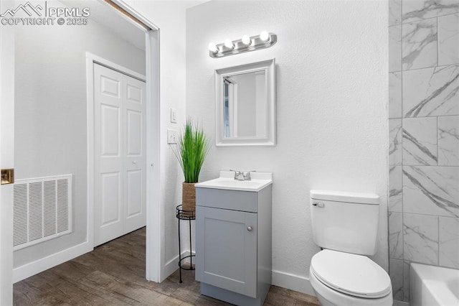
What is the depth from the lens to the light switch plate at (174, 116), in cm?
194.8
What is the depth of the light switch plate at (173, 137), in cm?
192.3
